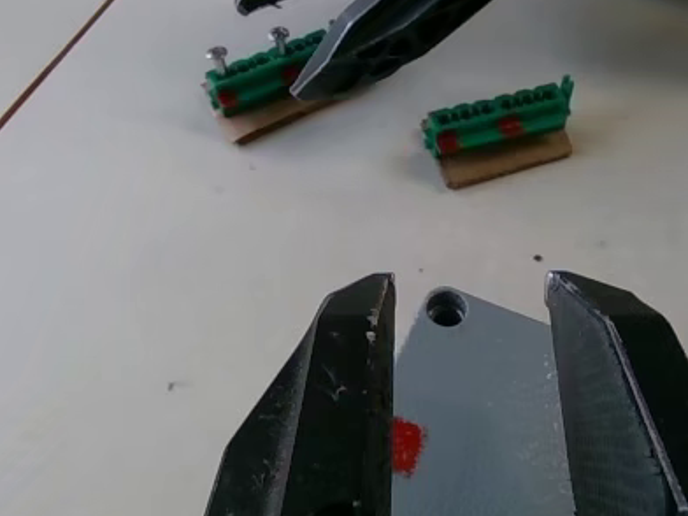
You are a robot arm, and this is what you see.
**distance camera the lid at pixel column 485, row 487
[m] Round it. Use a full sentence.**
From the lens, the lid at pixel column 485, row 487 is about 0.11 m away.

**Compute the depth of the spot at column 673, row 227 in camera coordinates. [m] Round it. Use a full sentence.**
The spot at column 673, row 227 lies at roughly 0.20 m from the camera.

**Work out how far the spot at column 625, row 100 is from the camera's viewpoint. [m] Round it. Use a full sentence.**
The camera sees the spot at column 625, row 100 at a depth of 0.23 m.

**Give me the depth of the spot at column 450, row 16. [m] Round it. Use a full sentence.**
The camera sees the spot at column 450, row 16 at a depth of 0.20 m.

